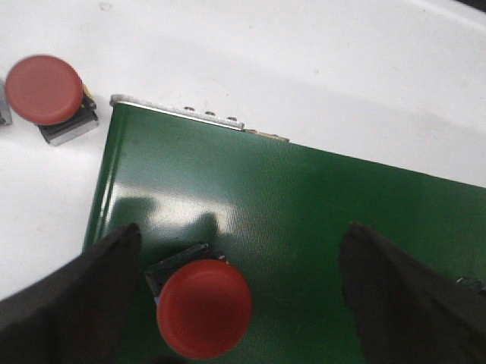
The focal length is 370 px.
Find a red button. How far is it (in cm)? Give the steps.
Pixel: (203, 306)
Endpoints: (156, 309), (252, 309)
Size in the image = 252 - 156 = 96 px
Actual size ≈ 4.0 cm
Distance from the camera = focal length × actual size / size in the image = 370 × 4.0 / 96 = 15.4 cm
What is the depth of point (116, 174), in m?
0.213
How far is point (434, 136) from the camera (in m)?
0.357
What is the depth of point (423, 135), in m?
0.354
